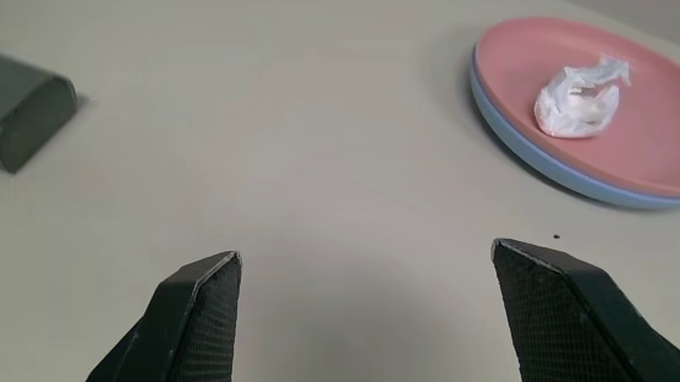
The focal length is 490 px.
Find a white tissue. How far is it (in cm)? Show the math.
Position in the image: (576, 105)
Opposite edges: (551, 80), (614, 111)
Span in pixels = √((614 - 551)² + (111 - 80)²) = 70 px
Physical span ≈ 4.7 cm
Depth = focal length · physical span / span in pixels = 490 · 4.7 / 70 = 32.9 cm
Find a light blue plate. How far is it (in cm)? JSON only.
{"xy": [543, 163], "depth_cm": 30.2}
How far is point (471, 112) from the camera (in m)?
0.346
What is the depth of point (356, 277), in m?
0.231
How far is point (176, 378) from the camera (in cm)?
6.2
